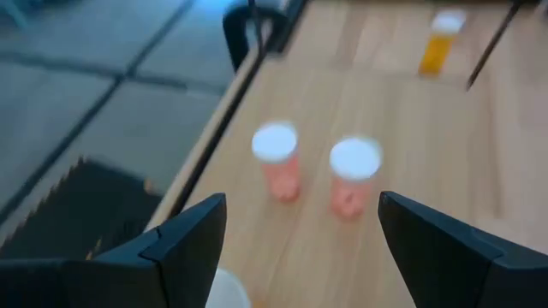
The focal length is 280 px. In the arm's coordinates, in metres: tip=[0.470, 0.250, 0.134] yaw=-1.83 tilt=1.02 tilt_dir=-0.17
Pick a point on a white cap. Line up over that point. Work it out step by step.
White cap: at (356, 153)
Spot straight below the gripper: (311, 268)
Offset right in the picture: about 0.029 m
Offset up in the picture: about 0.041 m
Picture right, in the arm's axes = (cos(yaw), sin(yaw)) = (cos(-1.83), sin(-1.83)) = (-0.256, -0.967)
Picture up, in the arm's axes = (-sin(yaw), cos(yaw)) = (0.967, -0.256)
Move = offset right * picture right + offset up * picture up = 0.029 * (-0.256, -0.967) + 0.041 * (0.967, -0.256) = (0.032, -0.039) m
Goal = tip + move = (0.470, 0.250) + (0.032, -0.039) = (0.502, 0.211) m
Length of the move = sqrt(0.032^2 + (-0.039)^2) = 0.050 m
Already lined up (within 0.02 m)? 0.050 >= 0.02, so no
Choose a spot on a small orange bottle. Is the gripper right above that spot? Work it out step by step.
Small orange bottle: at (448, 22)
Spot straight below the gripper: (311, 268)
Offset right in the picture: about 0.154 m
Offset up in the picture: about 0.223 m
Picture right, in the arm's axes = (cos(yaw), sin(yaw)) = (cos(-1.83), sin(-1.83)) = (-0.256, -0.967)
Picture up, in the arm's axes = (-sin(yaw), cos(yaw)) = (0.967, -0.256)
Move = offset right * picture right + offset up * picture up = 0.154 * (-0.256, -0.967) + 0.223 * (0.967, -0.256) = (0.176, -0.206) m
Goal = tip + move = (0.470, 0.250) + (0.176, -0.206) = (0.646, 0.044) m
Length of the move = sqrt(0.176^2 + (-0.206)^2) = 0.271 m
Lined up (within 0.02 m)? 0.271 >= 0.02, so no
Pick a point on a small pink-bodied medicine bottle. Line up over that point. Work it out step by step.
Small pink-bodied medicine bottle: at (275, 137)
Spot straight below the gripper: (311, 268)
Offset right in the picture: about -0.015 m
Offset up in the picture: about 0.056 m
Picture right, in the arm's axes = (cos(yaw), sin(yaw)) = (cos(-1.83), sin(-1.83)) = (-0.256, -0.967)
Picture up, in the arm's axes = (-sin(yaw), cos(yaw)) = (0.967, -0.256)
Move = offset right * picture right + offset up * picture up = -0.015 * (-0.256, -0.967) + 0.056 * (0.967, -0.256) = (0.058, 0.000) m
Goal = tip + move = (0.470, 0.250) + (0.058, 0.000) = (0.528, 0.250) m
Length of the move = sqrt(0.058^2 + 0.000^2) = 0.058 m
Already lined up (within 0.02 m)? 0.058 >= 0.02, so no
